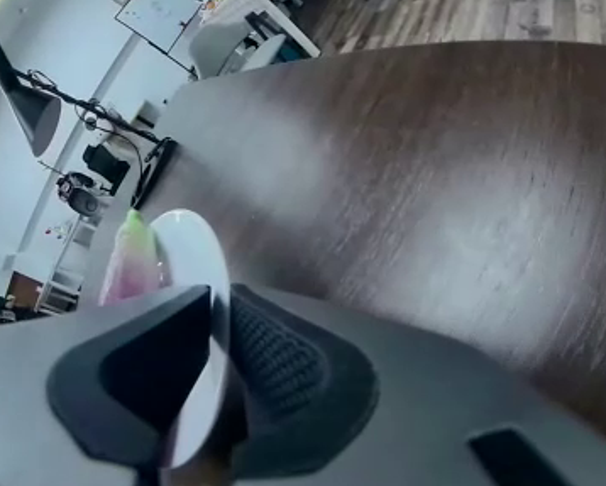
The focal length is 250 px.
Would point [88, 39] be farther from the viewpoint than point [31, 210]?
No

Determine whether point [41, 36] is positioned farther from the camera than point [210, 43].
Yes

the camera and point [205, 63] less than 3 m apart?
Yes

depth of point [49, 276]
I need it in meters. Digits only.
3.14

